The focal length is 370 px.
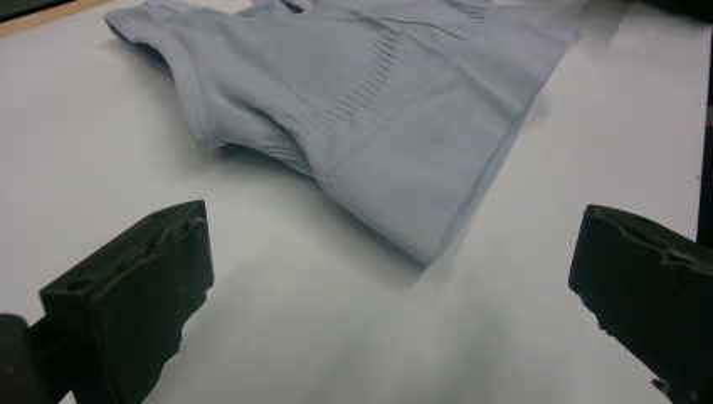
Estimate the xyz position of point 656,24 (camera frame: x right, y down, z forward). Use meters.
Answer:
(0.275, -0.163, 0.333)

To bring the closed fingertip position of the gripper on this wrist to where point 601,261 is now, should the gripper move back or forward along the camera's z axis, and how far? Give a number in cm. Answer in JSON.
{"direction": "back", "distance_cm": 3.3}

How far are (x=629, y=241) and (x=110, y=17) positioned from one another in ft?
1.197

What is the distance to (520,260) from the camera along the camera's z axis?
0.166 meters

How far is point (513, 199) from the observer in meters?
0.190

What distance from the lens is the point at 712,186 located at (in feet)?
0.646

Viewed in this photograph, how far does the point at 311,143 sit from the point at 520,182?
4.51 inches

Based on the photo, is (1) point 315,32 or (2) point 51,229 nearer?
(2) point 51,229

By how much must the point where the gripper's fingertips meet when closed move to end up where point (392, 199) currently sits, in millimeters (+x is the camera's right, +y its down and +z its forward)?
(7, -9, 52)

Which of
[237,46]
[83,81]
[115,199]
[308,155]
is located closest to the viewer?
[308,155]

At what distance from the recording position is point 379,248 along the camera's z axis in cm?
17.0

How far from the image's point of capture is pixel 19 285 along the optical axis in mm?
157

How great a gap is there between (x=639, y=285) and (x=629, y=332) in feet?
0.036

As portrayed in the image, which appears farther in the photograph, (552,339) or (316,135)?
(316,135)

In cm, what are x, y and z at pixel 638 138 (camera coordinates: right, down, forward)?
(17.3, -3.9, 22.3)

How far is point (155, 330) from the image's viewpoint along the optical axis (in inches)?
2.69

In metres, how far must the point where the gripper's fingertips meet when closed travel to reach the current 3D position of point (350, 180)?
0.054

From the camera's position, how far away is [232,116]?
0.185 m

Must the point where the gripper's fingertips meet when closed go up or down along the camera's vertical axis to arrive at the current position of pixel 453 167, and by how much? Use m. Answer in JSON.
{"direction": "up", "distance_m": 0.026}

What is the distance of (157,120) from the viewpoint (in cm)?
23.6

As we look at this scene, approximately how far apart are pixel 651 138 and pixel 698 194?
0.152 feet

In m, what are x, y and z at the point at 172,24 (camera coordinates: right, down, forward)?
(-0.125, -0.120, 0.245)

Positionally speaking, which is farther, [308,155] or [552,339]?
[308,155]

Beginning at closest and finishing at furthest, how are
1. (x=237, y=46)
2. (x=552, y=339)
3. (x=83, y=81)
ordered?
(x=552, y=339) → (x=237, y=46) → (x=83, y=81)

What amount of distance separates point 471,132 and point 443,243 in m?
0.079

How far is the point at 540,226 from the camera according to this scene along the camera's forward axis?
0.586ft

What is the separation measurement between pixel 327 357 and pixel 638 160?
0.675 ft
